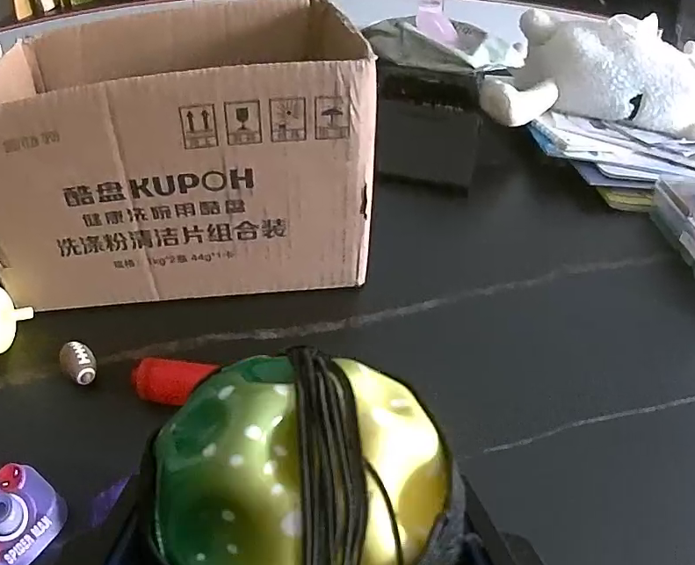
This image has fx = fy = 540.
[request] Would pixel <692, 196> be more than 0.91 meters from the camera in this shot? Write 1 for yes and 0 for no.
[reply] 0
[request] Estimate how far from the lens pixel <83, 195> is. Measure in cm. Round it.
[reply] Roughly 26 centimeters.
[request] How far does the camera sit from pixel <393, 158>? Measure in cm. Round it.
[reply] Roughly 44 centimeters.
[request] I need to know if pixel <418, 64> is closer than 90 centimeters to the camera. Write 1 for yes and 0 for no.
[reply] 1
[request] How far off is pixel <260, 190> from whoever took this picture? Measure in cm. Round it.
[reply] Roughly 28 centimeters.
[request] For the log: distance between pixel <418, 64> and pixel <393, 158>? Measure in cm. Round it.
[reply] Roughly 10 centimeters.
